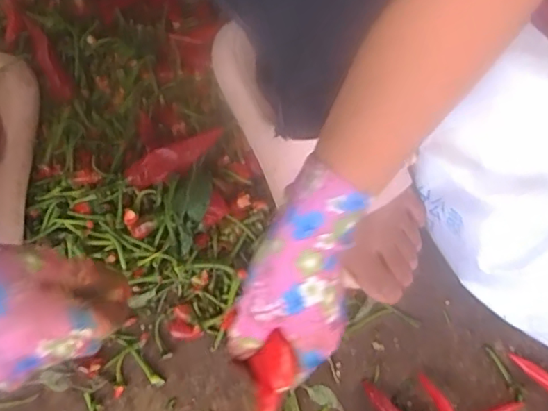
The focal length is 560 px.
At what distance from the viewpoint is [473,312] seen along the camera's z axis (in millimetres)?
478

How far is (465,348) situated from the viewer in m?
0.47

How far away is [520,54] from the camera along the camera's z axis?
308mm

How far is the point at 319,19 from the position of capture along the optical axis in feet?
0.87

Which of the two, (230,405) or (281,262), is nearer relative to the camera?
(281,262)

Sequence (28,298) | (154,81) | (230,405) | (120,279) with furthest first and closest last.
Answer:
(154,81) > (230,405) > (120,279) > (28,298)

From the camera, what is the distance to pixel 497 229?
1.357 ft

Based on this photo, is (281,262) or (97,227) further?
(97,227)

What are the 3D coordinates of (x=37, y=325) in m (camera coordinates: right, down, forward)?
(-0.126, 0.064, 0.291)

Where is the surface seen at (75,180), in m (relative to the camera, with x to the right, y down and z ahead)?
(-0.171, -0.021, 0.477)

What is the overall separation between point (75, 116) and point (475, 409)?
16.61 inches

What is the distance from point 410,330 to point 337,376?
0.242 ft

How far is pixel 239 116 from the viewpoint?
0.49m

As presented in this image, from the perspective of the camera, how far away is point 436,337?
1.552 ft

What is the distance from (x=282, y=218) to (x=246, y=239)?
0.18m

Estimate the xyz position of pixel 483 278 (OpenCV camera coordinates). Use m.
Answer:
(0.163, 0.057, 0.434)

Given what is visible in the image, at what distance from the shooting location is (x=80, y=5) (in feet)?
1.73

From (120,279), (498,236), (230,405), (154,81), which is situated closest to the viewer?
(120,279)

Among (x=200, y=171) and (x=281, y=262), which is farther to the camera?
(x=200, y=171)

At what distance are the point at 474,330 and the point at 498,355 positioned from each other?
27 millimetres

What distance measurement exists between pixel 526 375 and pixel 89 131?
0.42 metres

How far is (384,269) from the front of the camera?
17.66 inches

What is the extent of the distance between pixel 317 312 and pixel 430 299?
200mm
